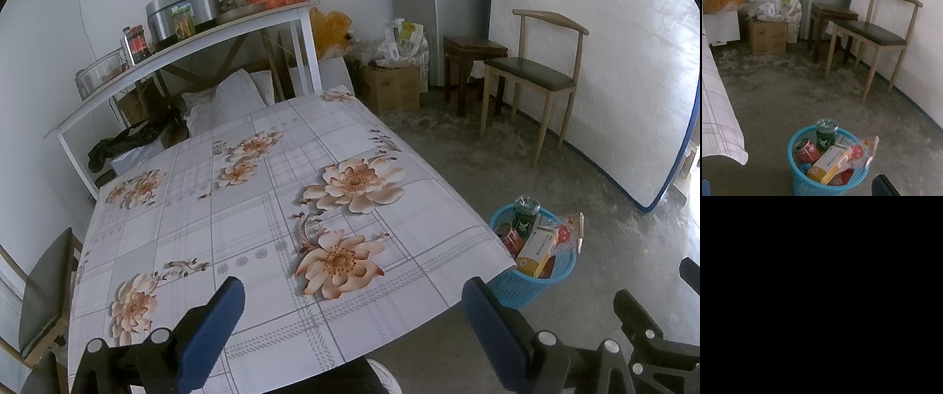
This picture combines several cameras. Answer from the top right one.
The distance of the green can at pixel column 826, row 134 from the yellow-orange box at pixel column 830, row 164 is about 9.8 centimetres.
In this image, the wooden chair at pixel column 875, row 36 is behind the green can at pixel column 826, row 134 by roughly 45.7 centimetres.
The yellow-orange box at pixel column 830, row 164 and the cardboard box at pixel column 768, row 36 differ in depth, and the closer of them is the yellow-orange box.
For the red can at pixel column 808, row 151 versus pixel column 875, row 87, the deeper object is pixel column 875, row 87.
